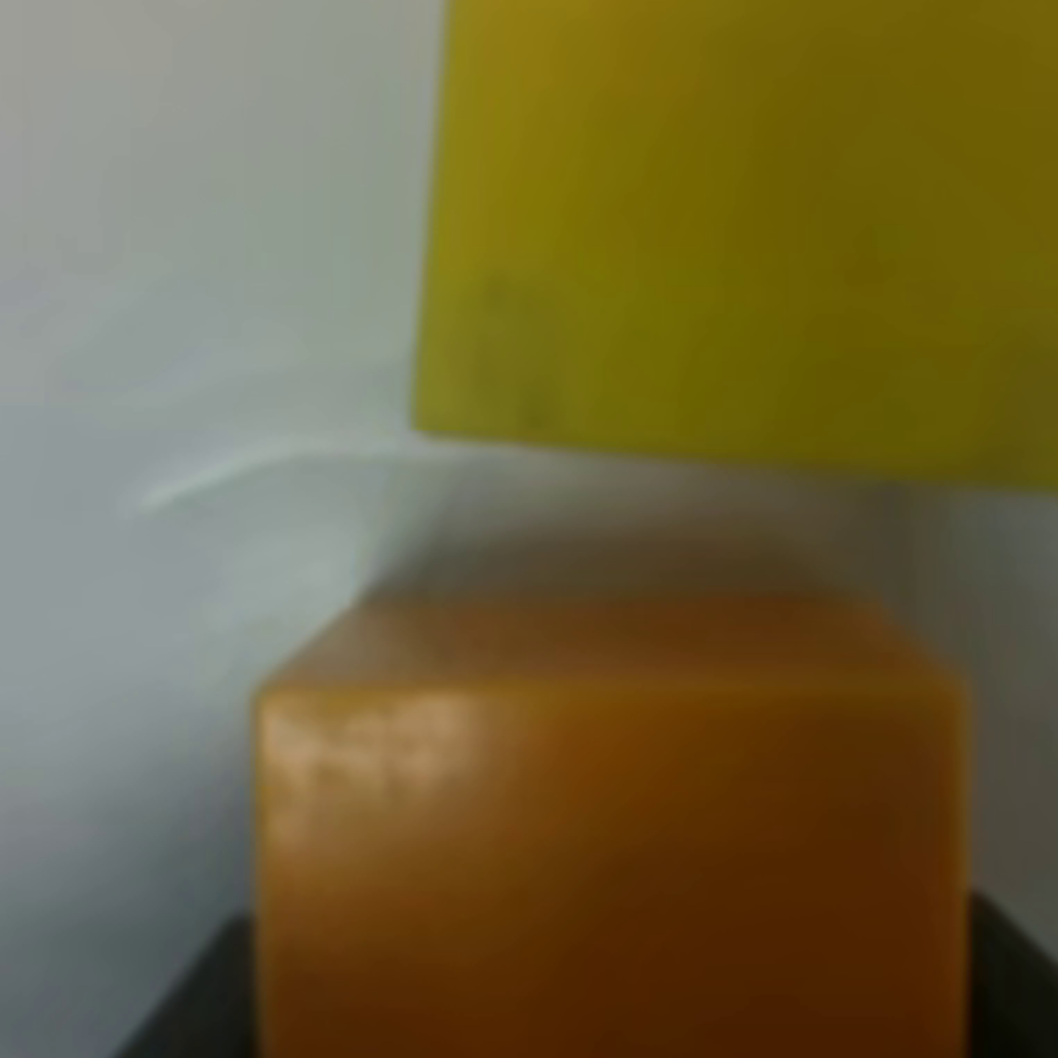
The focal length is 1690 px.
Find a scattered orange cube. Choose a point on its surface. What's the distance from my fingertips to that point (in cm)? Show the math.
Where the fingertips would meet: at (568, 987), depth ≈ 12.0 cm
Scattered orange cube: at (612, 901), depth ≈ 9.9 cm
Forward = object depth - fingertip depth = 9.9 - 12.0 = -2.1 cm
Right of the fingertips ≈ 0.2 cm
Down from the fingertips ≈ -1.0 cm
Total distance = √(forward² + right² + down²) = √((-2.1)² + 0.2² + (-1.0)²) = 2.3 cm
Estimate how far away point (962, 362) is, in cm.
9.2
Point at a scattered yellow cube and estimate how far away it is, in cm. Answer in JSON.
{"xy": [820, 176], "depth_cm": 9.2}
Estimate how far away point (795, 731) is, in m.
0.097
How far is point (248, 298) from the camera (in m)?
0.129
